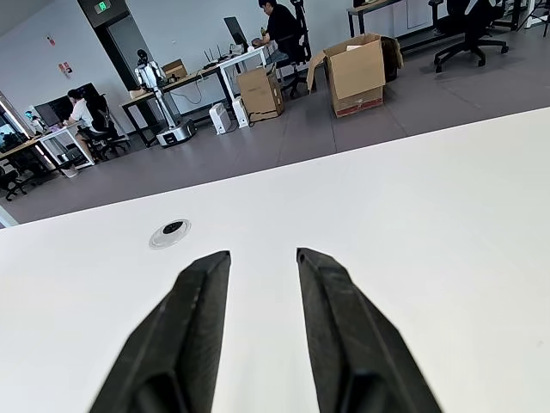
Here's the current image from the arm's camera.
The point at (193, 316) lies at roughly 63 mm from the camera.
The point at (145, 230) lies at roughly 366 mm from the camera.
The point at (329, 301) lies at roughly 64 mm from the camera.
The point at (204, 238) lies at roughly 305 mm from the camera.
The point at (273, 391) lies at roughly 153 mm from the camera.
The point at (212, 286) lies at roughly 75 mm from the camera.
